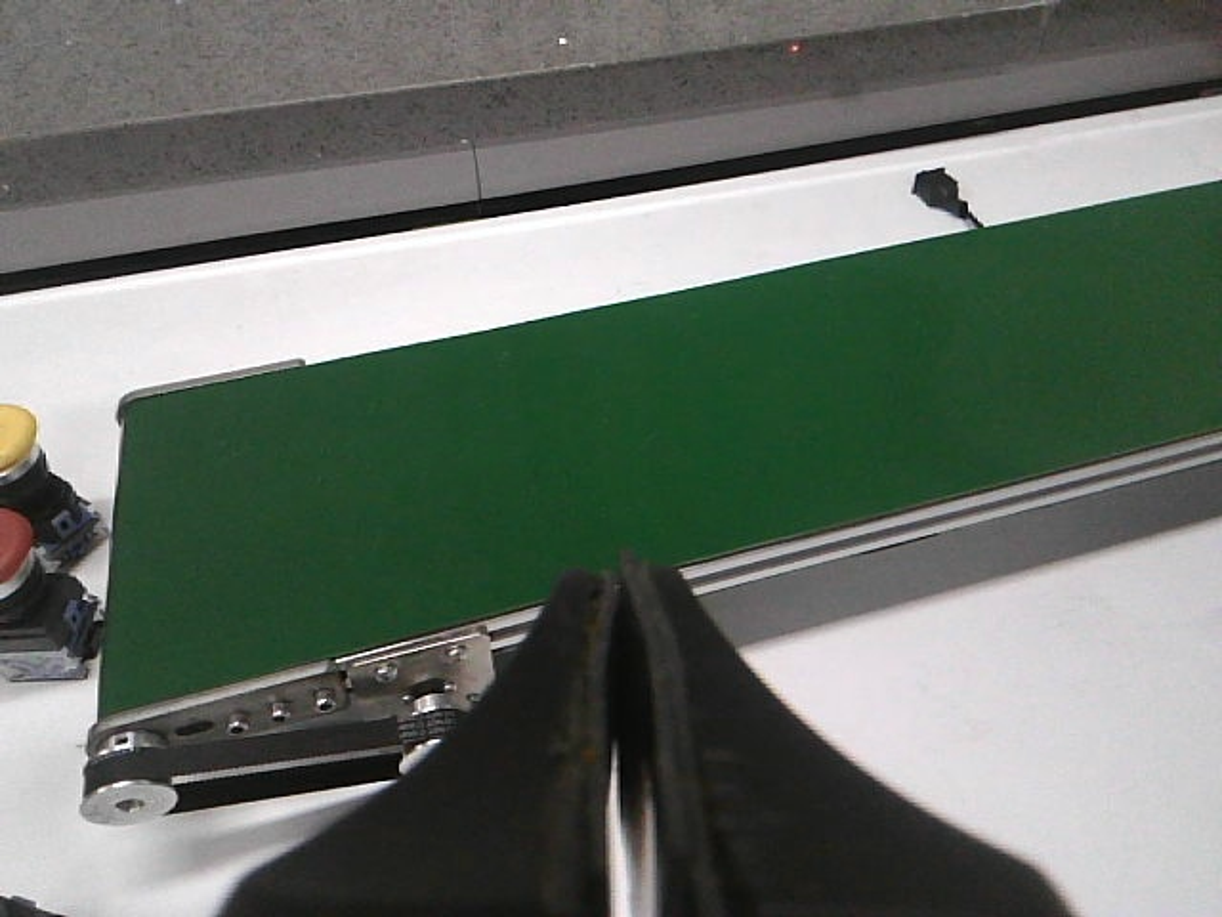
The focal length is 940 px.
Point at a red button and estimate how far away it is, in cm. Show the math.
Pixel: (14, 526)
Edge pixels: (17, 514), (17, 574)
Size in the image = 574 − 514 = 60 px
True size ≈ 2.4 cm
Distance from the camera = focal length × true size / size in the image = 940 × 2.4 / 60 = 37.6 cm
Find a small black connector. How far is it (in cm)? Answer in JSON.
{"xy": [936, 186], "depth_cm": 62.1}
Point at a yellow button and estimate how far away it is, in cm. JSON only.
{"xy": [20, 428], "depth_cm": 39.3}
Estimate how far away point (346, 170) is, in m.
0.567
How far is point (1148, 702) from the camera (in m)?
0.392
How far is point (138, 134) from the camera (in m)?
0.516
